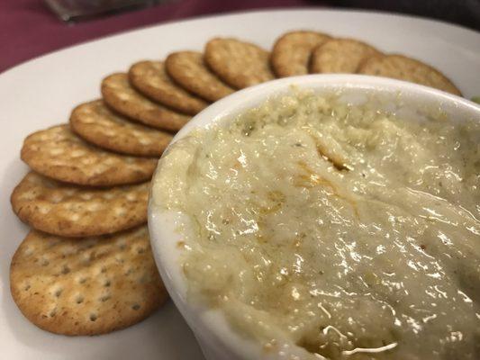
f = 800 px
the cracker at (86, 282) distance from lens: 0.265 m.
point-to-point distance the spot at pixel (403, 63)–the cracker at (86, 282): 0.177 m.
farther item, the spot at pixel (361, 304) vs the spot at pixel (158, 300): The spot at pixel (158, 300).
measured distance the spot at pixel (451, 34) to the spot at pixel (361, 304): 0.203 m.
